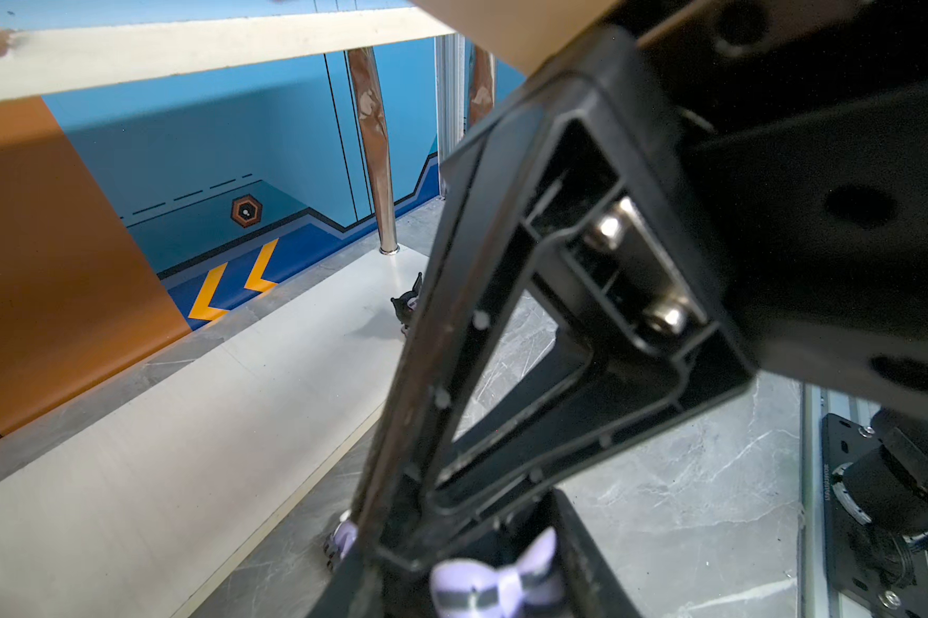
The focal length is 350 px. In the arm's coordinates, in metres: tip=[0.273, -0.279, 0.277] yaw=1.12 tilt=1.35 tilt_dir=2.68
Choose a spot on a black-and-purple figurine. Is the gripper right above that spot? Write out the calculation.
Black-and-purple figurine: at (496, 592)
Spot straight below the gripper: (468, 512)
Offset right in the picture: about 0.004 m
Offset up in the picture: about -0.022 m
Picture right, in the arm's axes = (cos(yaw), sin(yaw)) = (cos(1.12), sin(1.12)) = (0.436, 0.900)
Picture up, in the arm's axes = (-sin(yaw), cos(yaw)) = (-0.900, 0.436)
Move = offset right * picture right + offset up * picture up = 0.004 * (0.436, 0.900) + (-0.022) * (-0.900, 0.436) = (0.022, -0.006) m
Goal = tip + move = (0.273, -0.279) + (0.022, -0.006) = (0.295, -0.285) m
Length of the move = sqrt(0.022^2 + (-0.006)^2) = 0.023 m
Lined up (within 0.02 m)? 0.023 >= 0.02, so no
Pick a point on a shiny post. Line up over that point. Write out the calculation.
Shiny post: at (375, 153)
Spot straight below the gripper: (468, 512)
Offset right in the picture: about -0.115 m
Offset up in the picture: about 0.428 m
Picture right, in the arm's axes = (cos(yaw), sin(yaw)) = (cos(1.12), sin(1.12)) = (0.436, 0.900)
Picture up, in the arm's axes = (-sin(yaw), cos(yaw)) = (-0.900, 0.436)
Move = offset right * picture right + offset up * picture up = -0.115 * (0.436, 0.900) + 0.428 * (-0.900, 0.436) = (-0.435, 0.083) m
Goal = tip + move = (0.273, -0.279) + (-0.435, 0.083) = (-0.162, -0.196) m
Length of the move = sqrt((-0.435)^2 + 0.083^2) = 0.443 m
Lined up to begin with (within 0.02 m)? 0.443 >= 0.02, so no
